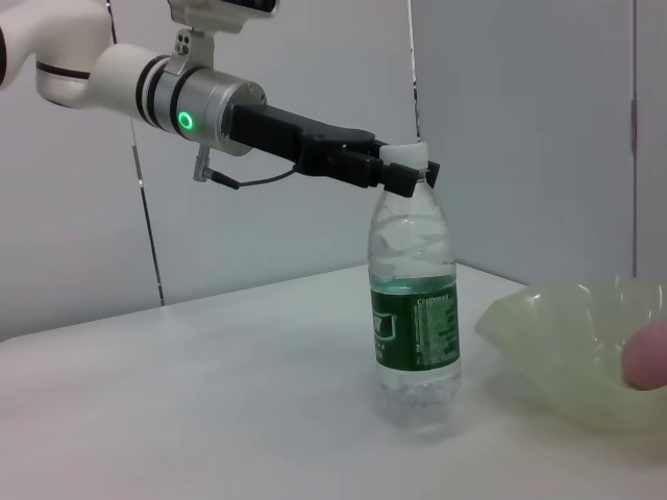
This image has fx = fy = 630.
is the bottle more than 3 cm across yes
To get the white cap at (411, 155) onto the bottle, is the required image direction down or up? down
